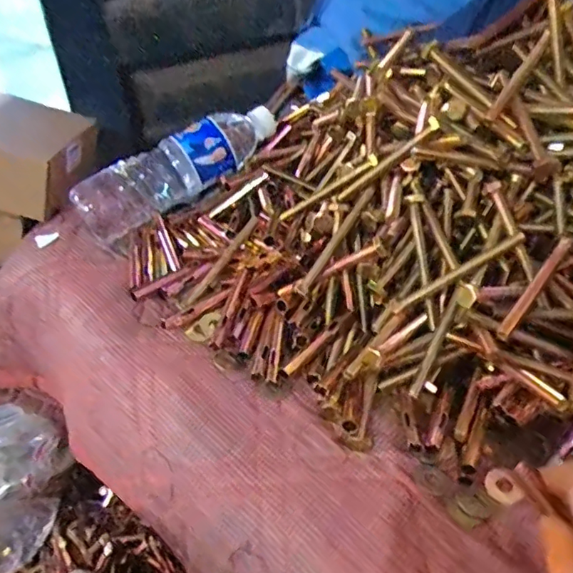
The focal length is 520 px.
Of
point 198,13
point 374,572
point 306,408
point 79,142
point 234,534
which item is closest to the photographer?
point 374,572

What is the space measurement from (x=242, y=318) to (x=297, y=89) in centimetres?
38.3

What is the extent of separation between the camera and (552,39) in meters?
0.402

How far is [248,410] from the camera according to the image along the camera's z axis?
1.294ft

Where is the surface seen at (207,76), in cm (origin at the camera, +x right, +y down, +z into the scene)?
(-12.1, -32.2, 80.3)

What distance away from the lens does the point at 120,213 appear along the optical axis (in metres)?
0.520

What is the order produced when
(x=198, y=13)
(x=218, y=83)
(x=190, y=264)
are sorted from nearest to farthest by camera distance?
(x=190, y=264) < (x=198, y=13) < (x=218, y=83)

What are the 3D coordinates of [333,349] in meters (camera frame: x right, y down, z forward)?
(0.039, 0.052, 0.432)

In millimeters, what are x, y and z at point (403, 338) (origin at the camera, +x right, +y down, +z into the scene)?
(90, 40, 400)

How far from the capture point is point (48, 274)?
20.07 inches

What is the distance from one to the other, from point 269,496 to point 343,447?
0.203 feet

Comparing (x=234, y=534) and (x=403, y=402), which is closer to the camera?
(x=234, y=534)

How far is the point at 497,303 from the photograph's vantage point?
1.220 ft

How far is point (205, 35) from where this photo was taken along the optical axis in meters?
0.758

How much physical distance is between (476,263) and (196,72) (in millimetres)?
571

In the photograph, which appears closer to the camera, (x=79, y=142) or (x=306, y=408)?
(x=306, y=408)

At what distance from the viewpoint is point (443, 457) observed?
14.38 inches

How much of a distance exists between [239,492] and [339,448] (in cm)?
7.7

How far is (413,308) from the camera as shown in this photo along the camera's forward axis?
41.5 cm

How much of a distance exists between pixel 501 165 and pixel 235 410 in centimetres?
27.3

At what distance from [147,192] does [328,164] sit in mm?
195

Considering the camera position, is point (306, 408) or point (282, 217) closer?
point (306, 408)

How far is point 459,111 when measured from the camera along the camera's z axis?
413 mm
